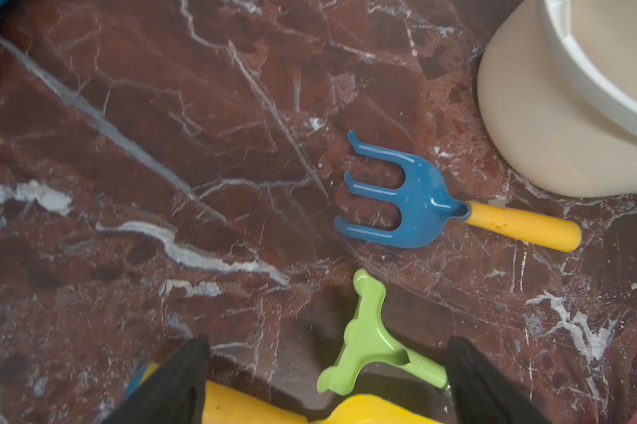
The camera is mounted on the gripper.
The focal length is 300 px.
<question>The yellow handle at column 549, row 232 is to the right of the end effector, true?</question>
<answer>Yes.</answer>
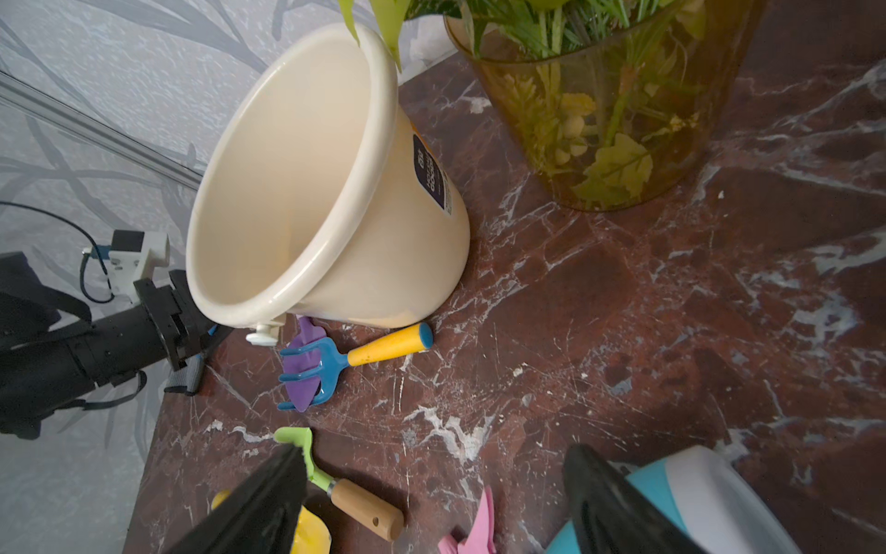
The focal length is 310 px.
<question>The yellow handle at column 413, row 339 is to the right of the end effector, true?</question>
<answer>No.</answer>
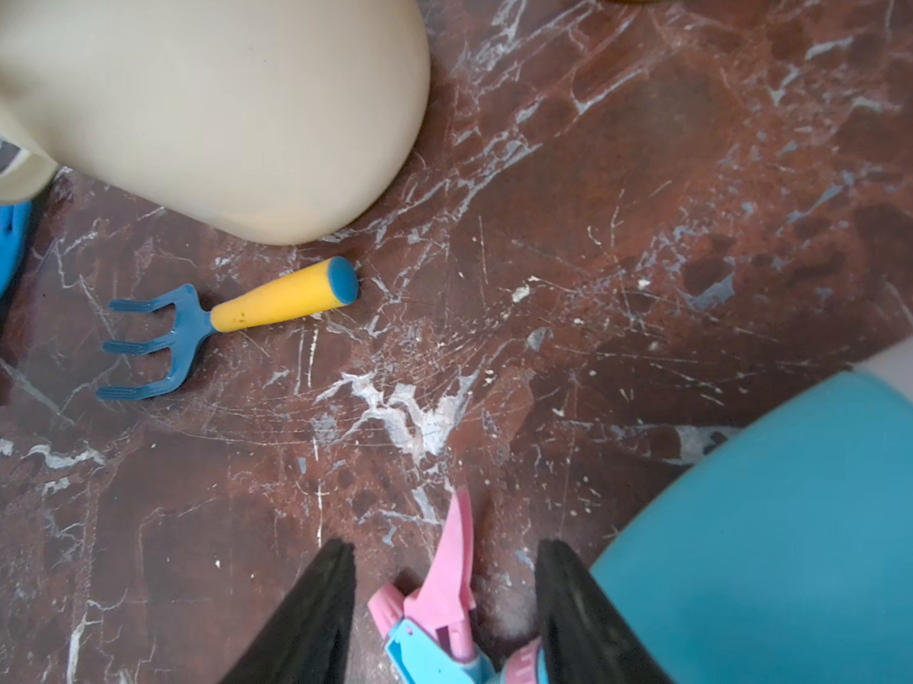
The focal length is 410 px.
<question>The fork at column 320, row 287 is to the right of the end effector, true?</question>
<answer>No.</answer>
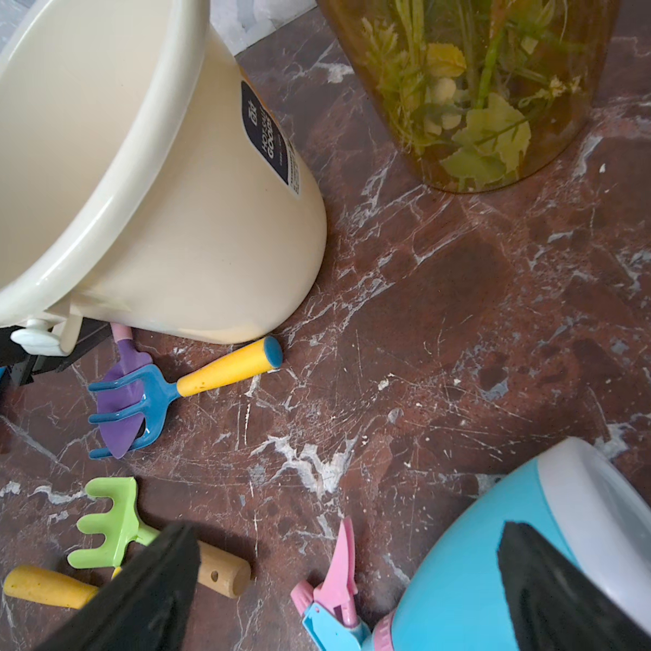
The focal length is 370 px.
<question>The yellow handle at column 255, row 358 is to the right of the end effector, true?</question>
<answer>No.</answer>
